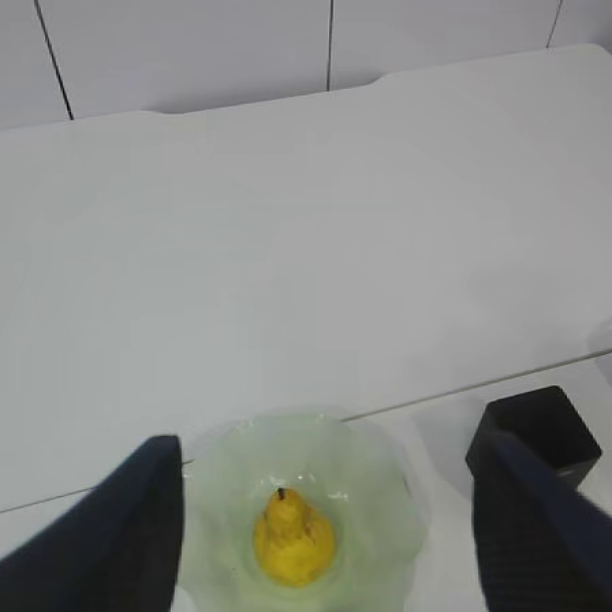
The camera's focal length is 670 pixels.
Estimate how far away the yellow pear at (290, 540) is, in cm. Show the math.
Real span ≈ 7.0 cm
Edges: (260, 514), (324, 570)
Apparent span = √((324 - 260)² + (570 - 514)²) = 85 px
Depth = focal length × real span / apparent span = 670 × 7.0 / 85 = 55.2 cm
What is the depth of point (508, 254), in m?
0.864
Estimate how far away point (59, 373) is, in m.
0.730
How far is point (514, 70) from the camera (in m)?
1.137
